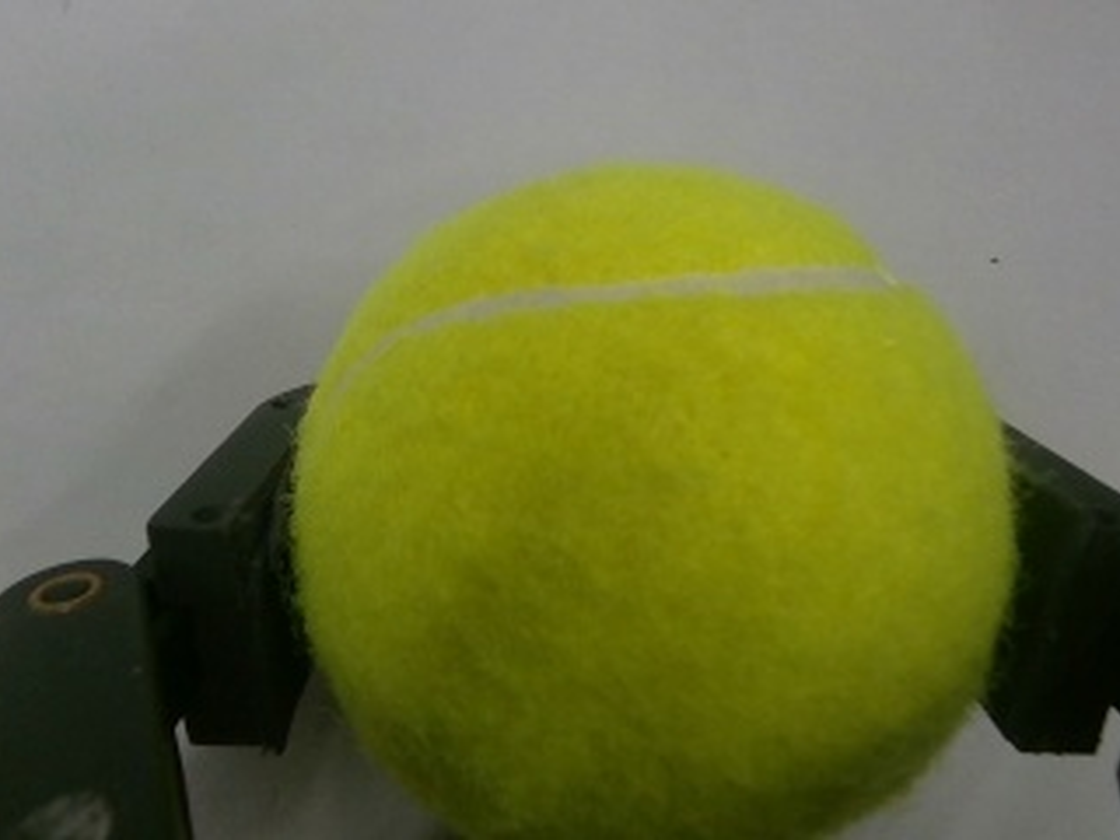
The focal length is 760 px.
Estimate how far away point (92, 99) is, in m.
0.118
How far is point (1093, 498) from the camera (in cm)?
7.5
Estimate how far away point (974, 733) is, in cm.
11.1
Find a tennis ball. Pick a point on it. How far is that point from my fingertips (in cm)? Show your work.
Where the fingertips would meet: at (596, 434), depth ~ 11.2 cm
Tennis ball: at (656, 533), depth ~ 5.2 cm
Forward = object depth - fingertip depth = 5.2 - 11.2 = -6.0 cm
Right of the fingertips ~ -0.1 cm
Down from the fingertips ~ 0.6 cm
Total distance = sqrt(forward**2 + right**2 + down**2) = sqrt((-6.0)**2 + (-0.1)**2 + 0.6**2) = 6.0 cm
